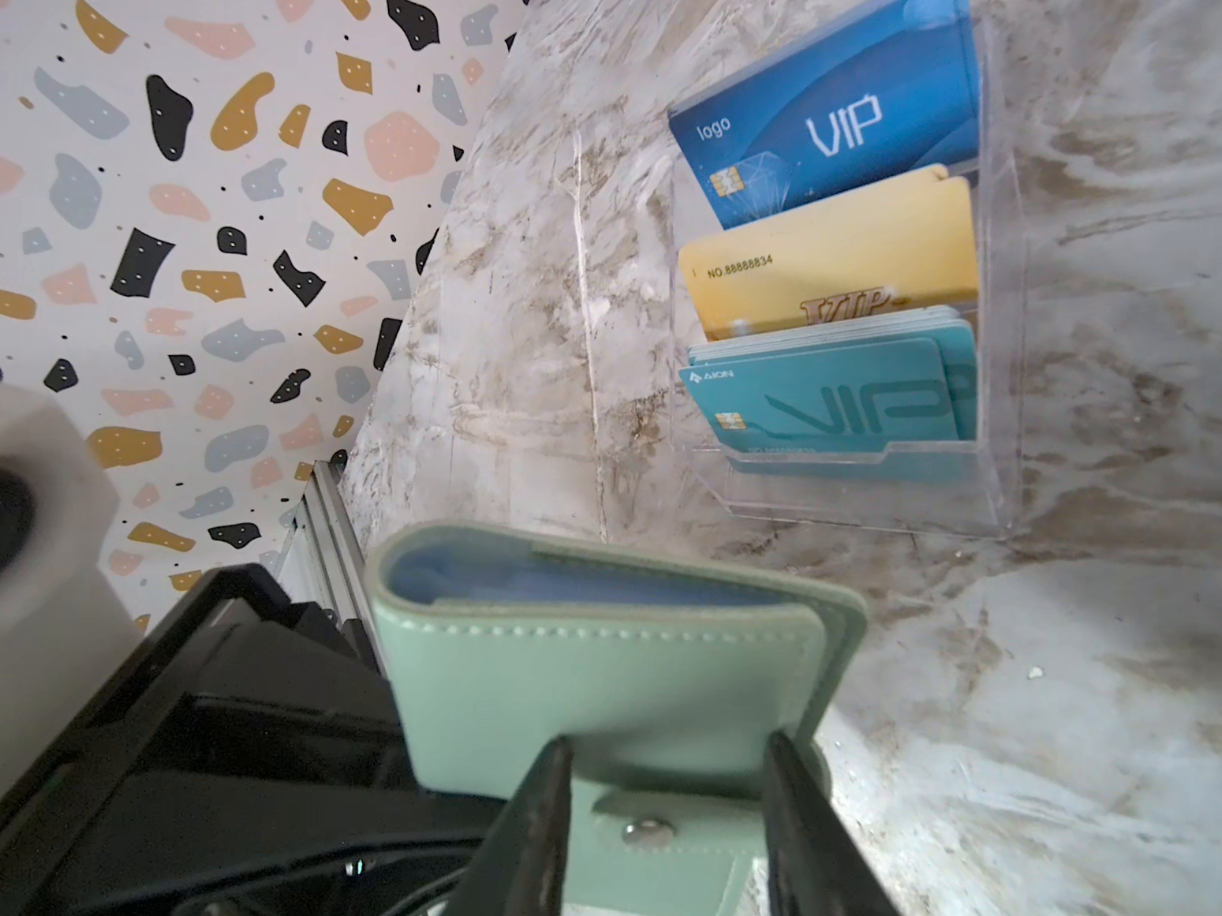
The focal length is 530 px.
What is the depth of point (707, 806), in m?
0.098
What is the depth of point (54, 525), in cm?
8.7
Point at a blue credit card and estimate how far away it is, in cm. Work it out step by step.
Position in the image: (860, 105)
Endpoints: (680, 147), (977, 65)
Apparent span = √((977 − 680)² + (147 − 65)²) = 308 px
Actual span ≈ 8.7 cm
Depth = focal length × actual span ÷ apparent span = 530 × 8.7 ÷ 308 = 15.0 cm
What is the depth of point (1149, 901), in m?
0.131
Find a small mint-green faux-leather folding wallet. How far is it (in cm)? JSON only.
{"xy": [539, 637], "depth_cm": 7.8}
